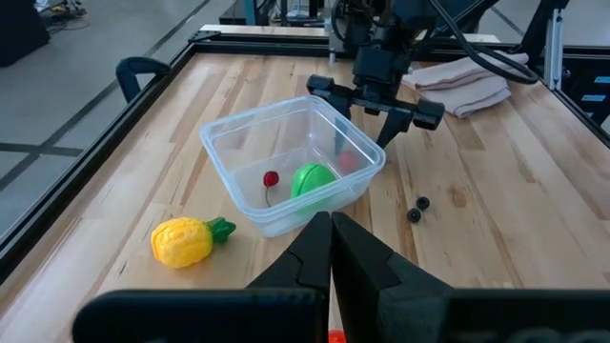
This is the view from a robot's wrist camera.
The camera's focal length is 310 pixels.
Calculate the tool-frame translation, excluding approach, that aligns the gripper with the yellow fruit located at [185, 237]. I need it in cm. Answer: 12.5 centimeters left, 9.9 centimeters down
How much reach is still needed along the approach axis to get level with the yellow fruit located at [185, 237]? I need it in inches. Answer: 6.1 inches
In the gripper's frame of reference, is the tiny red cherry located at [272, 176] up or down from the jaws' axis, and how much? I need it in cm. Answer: 7.9 centimeters down
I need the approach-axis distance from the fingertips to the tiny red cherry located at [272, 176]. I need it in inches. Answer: 10.4 inches
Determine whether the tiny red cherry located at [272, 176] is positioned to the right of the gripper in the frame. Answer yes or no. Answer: No
